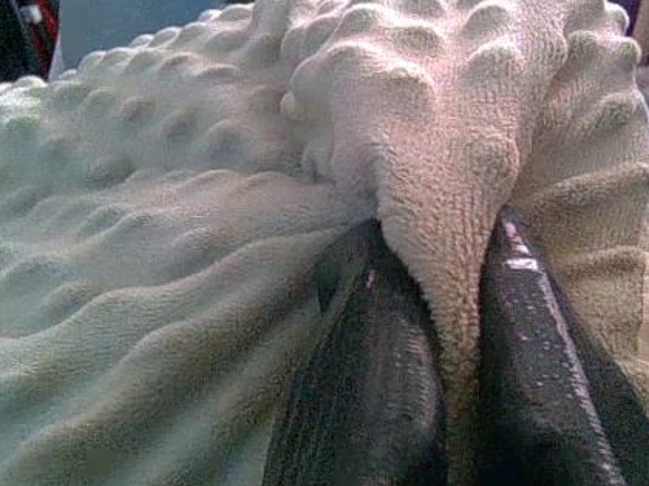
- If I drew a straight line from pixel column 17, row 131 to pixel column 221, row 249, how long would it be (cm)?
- 8.6 cm
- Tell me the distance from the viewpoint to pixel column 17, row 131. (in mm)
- 164 mm
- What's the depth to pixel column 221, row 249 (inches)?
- 4.3 in
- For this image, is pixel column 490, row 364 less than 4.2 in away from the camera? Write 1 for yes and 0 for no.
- 1
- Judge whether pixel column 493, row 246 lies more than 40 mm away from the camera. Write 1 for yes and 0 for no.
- 1
